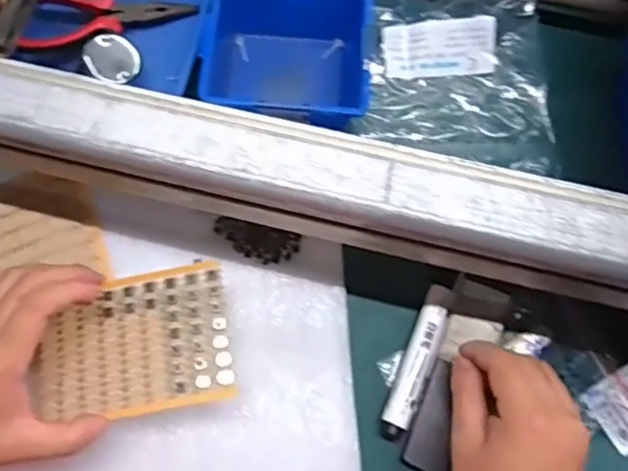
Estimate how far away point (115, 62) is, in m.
0.443
